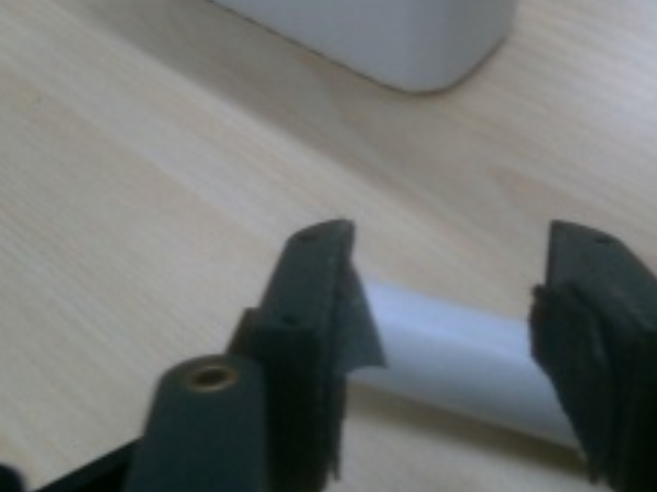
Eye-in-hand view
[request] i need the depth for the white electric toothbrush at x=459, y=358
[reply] 14.6 centimeters, roughly.
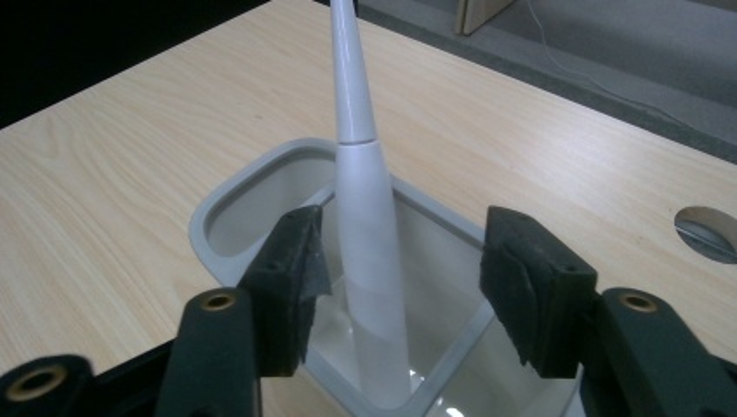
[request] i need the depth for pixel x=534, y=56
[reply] 150.4 centimeters, roughly.
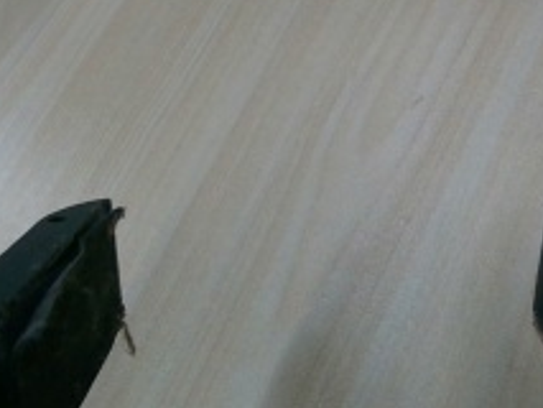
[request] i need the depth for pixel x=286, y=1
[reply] 18.7 centimeters, roughly.
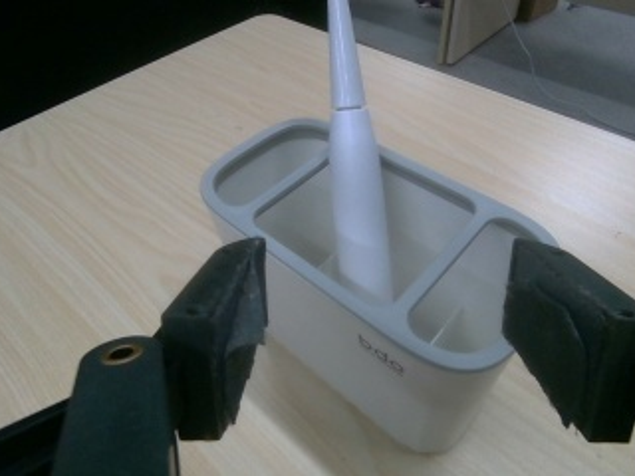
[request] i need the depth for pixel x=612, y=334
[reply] 6.2 centimeters, roughly.
